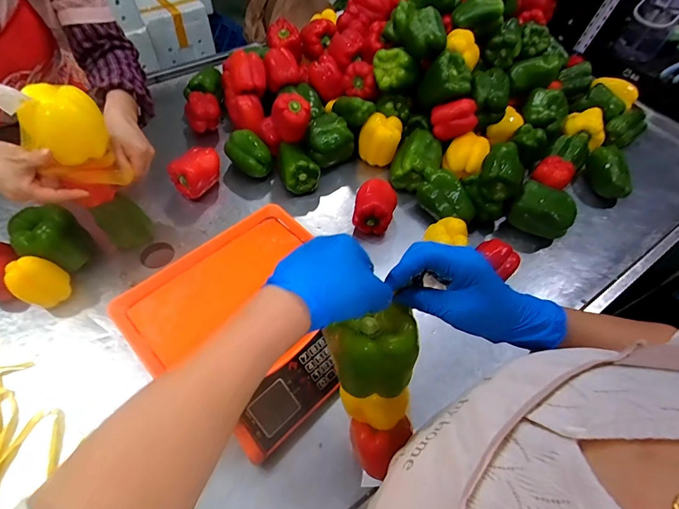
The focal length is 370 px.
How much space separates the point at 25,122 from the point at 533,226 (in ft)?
2.691

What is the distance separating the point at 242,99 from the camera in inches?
32.22

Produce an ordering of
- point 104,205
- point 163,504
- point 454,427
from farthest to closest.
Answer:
point 104,205 > point 454,427 > point 163,504

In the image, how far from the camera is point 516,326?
0.347 meters

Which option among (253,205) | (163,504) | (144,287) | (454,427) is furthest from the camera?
(253,205)

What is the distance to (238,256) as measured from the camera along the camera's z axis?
569 millimetres

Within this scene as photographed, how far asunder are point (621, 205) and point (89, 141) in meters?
0.994

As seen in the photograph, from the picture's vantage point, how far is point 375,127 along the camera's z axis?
79.7cm

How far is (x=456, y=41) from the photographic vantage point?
0.769 m

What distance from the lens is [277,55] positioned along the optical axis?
0.854 meters

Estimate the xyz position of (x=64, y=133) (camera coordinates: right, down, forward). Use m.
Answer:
(-0.360, -0.158, 0.485)

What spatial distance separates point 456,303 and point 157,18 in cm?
226.4

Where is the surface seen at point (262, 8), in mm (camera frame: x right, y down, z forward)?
(-246, -791, 1192)

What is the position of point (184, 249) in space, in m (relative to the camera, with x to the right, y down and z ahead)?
(-0.296, -0.009, 0.710)

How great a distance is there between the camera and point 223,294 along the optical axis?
53.9 cm

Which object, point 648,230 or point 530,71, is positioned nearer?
point 648,230

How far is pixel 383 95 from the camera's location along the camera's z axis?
2.702ft

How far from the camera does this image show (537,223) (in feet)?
2.321

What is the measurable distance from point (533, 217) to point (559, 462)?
578 mm

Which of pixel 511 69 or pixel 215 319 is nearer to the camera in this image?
pixel 215 319

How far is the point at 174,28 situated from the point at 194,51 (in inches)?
5.80

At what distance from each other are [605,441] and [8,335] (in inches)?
30.66

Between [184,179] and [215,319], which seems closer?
[215,319]
